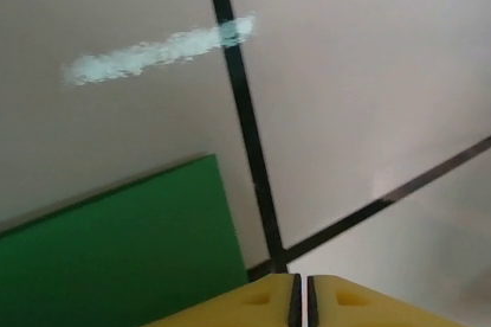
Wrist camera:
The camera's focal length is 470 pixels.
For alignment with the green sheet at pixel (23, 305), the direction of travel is left.
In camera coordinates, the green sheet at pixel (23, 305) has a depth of seven centimetres.
